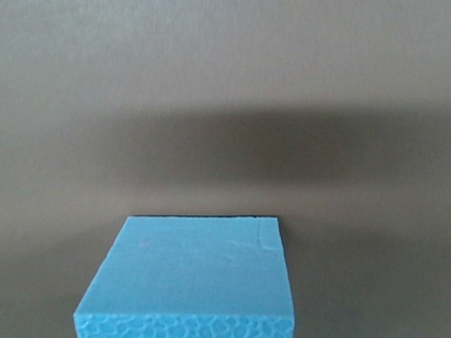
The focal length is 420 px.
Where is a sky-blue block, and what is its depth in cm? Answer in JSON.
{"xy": [186, 320], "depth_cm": 11.4}
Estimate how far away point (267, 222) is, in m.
0.164
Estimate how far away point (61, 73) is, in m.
0.147
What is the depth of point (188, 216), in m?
0.168
